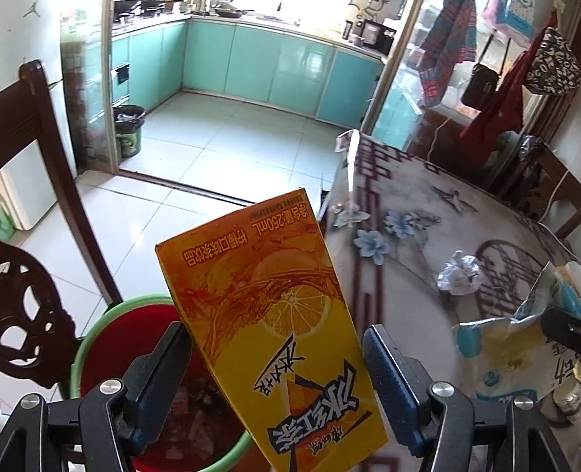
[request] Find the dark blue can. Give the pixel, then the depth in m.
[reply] This photo doesn't show any dark blue can.
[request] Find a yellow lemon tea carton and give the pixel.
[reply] (273, 334)
